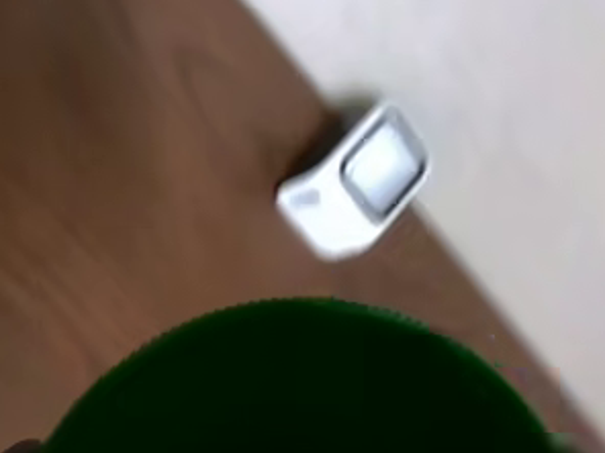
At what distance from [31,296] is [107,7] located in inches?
9.10

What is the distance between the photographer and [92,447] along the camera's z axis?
7.3 centimetres

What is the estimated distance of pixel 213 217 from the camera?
1.827 ft

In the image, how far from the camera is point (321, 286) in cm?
63.6

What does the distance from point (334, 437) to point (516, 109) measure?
1.864 feet

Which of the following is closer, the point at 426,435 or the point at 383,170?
the point at 426,435

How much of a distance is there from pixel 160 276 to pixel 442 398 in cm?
45.3

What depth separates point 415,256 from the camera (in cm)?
75.0

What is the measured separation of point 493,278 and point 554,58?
32.3 centimetres

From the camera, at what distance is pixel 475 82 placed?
23.31 inches

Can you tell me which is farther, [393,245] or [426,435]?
[393,245]

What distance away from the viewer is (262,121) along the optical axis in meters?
0.614

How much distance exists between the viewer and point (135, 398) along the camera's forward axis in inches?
2.96

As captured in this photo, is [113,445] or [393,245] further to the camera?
[393,245]

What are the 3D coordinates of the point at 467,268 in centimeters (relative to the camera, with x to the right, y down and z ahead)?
(19.9, 5.1, 80.1)

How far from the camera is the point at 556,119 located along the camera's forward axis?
0.588 meters

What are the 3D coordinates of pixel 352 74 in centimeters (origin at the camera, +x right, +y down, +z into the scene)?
(4.8, -14.5, 63.9)

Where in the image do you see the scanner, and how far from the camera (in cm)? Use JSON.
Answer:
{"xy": [360, 184], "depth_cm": 59.3}
